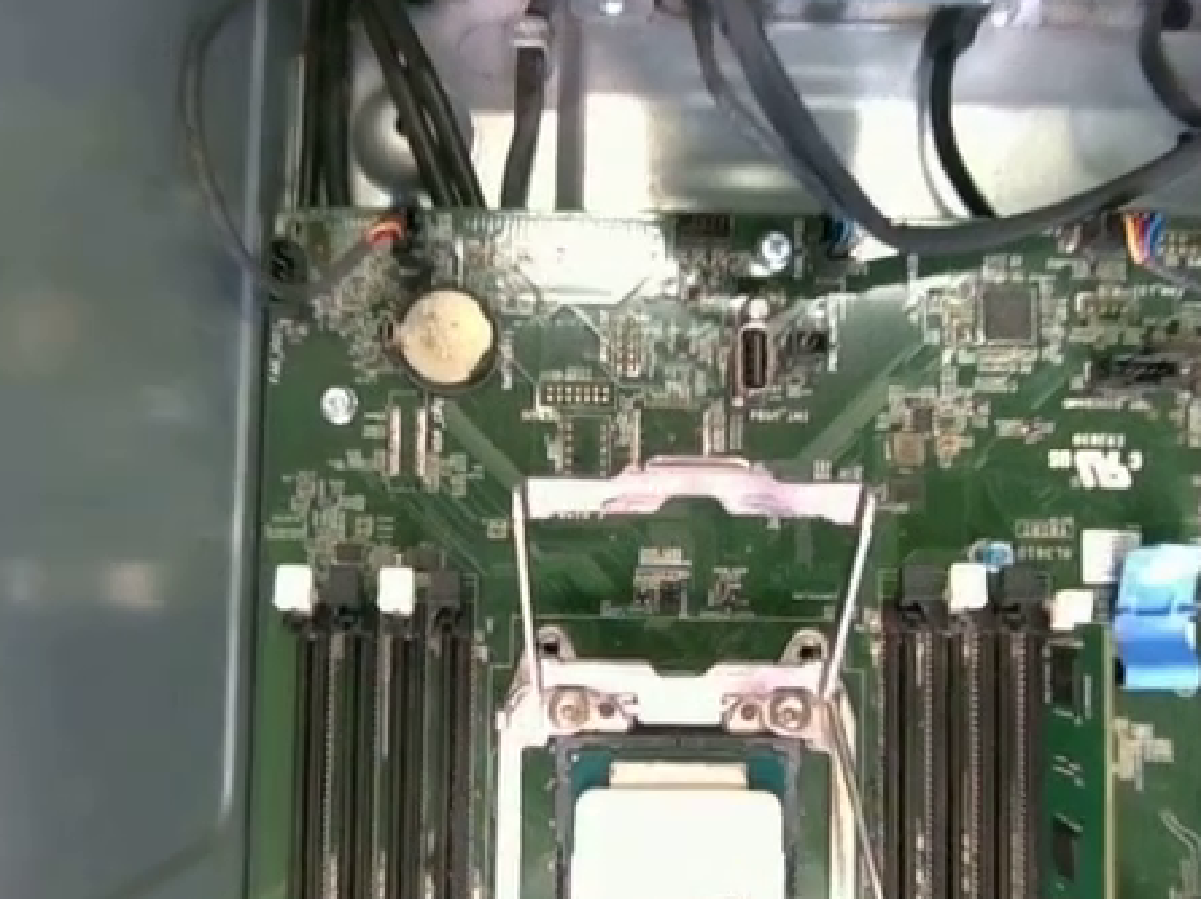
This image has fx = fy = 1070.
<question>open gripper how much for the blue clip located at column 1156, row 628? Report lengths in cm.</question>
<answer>roughly 1.7 centimeters</answer>
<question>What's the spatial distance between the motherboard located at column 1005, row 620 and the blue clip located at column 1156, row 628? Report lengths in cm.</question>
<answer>roughly 3.6 centimeters</answer>
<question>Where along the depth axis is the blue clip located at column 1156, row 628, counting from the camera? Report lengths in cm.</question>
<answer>roughly 22.8 centimeters</answer>
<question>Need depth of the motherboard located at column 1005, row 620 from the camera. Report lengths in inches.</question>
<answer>roughly 8.7 inches</answer>
